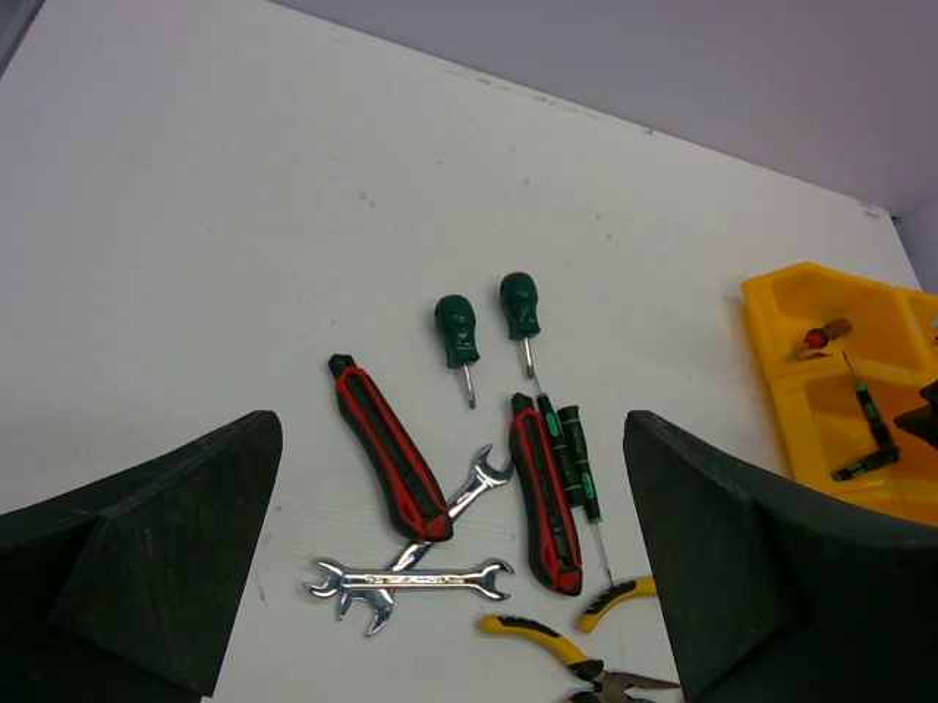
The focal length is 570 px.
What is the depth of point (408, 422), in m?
0.443
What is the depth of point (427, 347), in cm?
47.8
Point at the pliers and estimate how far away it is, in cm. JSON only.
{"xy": [588, 667], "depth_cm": 39.9}
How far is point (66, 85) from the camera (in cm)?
46.3
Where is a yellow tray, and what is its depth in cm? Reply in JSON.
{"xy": [890, 347], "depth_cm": 63.3}
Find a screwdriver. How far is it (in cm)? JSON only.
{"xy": [455, 314], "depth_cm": 46.8}
